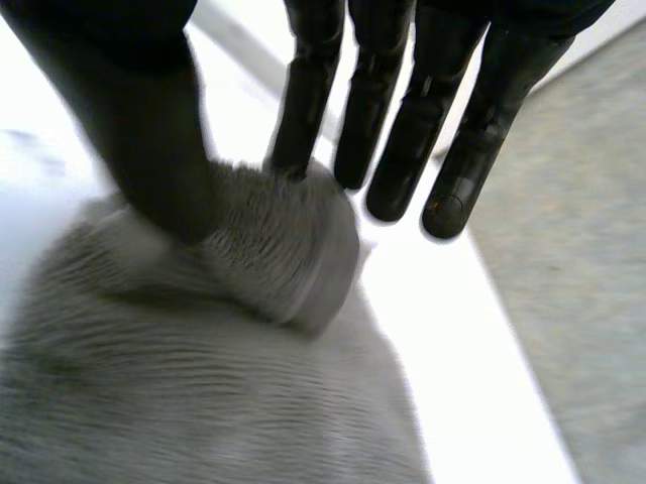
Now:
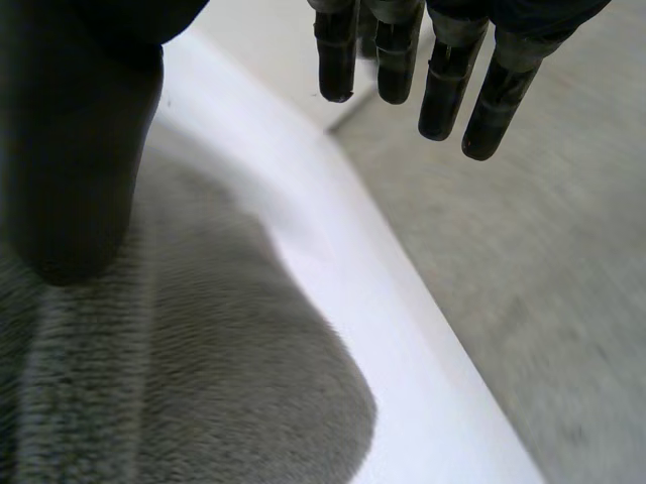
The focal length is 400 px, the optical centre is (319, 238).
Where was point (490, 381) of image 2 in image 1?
out of view
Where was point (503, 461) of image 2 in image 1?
out of view
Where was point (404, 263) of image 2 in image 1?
[502, 324]
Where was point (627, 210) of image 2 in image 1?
out of view
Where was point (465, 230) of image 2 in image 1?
[586, 300]
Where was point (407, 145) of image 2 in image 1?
[525, 187]
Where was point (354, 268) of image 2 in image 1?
[451, 330]
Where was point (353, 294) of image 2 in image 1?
[447, 365]
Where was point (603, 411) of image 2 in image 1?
out of view
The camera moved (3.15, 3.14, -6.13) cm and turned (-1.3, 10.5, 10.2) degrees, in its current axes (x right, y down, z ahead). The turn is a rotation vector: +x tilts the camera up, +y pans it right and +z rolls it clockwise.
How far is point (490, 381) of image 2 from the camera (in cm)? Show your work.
Same point in image 1: out of view, so can't triangulate
Estimated depth ≈ 63.7 cm
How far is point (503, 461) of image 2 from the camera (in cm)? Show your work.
Same point in image 1: out of view, so can't triangulate
Estimated depth ≈ 49.2 cm
